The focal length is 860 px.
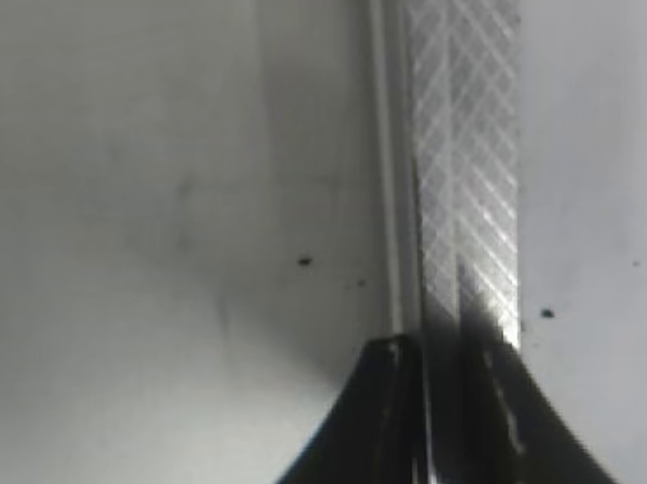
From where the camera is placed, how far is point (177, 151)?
10.4 cm

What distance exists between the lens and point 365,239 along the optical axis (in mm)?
112

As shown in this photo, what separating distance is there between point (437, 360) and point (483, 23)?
44 millimetres

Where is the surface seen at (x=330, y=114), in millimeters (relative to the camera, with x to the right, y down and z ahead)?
(1, -16, 105)

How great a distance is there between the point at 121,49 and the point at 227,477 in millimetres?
62

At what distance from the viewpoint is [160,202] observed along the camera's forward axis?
0.106 m

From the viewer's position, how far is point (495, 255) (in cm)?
10.9

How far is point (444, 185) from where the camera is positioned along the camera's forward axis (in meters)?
0.105

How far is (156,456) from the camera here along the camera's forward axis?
4.77 inches

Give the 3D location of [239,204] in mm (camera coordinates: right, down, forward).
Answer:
(-10, -5, 107)

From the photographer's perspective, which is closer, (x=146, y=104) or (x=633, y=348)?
(x=146, y=104)

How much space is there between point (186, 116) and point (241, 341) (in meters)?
0.031

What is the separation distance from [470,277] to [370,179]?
0.018m

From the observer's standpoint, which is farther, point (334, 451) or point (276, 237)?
point (276, 237)

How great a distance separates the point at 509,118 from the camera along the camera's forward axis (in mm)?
105

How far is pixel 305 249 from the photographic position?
0.111m

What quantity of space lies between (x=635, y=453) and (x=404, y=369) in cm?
5.2

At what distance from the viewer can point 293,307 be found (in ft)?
0.375

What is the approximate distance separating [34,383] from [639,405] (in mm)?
87

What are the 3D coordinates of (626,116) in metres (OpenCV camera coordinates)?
(0.041, -0.017, 0.112)
